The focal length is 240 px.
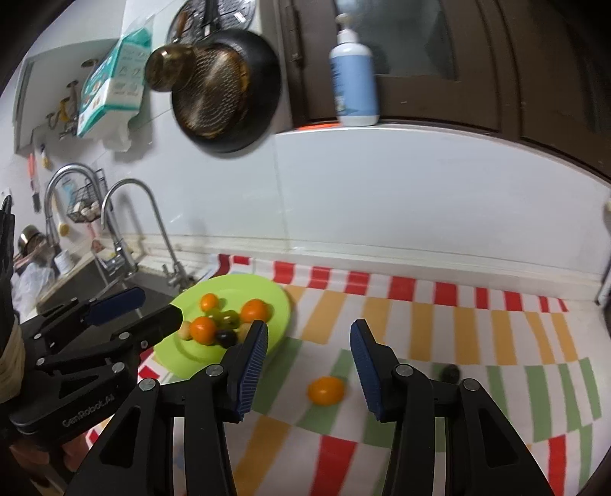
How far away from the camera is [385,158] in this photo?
290 mm

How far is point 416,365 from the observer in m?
0.242

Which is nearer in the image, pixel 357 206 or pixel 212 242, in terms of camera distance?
pixel 357 206

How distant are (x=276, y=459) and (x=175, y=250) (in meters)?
0.526

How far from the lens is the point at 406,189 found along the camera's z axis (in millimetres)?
303

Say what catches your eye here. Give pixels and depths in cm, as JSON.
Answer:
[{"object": "loose orange fruit", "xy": [327, 390], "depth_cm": 20.9}, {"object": "dark fruit", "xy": [451, 372], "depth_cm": 20.2}]

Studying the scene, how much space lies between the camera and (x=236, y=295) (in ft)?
1.252

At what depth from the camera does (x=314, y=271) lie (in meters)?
0.403

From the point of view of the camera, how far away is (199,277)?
0.464 metres

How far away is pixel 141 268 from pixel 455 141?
760 mm

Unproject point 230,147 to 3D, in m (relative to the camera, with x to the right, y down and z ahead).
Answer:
(-0.129, -0.187, 0.336)

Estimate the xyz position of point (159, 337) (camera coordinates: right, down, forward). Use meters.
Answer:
(-0.085, 0.043, 0.109)

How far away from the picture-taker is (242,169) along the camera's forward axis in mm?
371

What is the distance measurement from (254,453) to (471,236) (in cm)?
40.2

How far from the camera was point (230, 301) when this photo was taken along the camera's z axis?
373 mm

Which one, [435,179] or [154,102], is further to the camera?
[154,102]

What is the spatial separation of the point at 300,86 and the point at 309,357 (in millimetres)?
420

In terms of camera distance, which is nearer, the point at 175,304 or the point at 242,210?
the point at 175,304
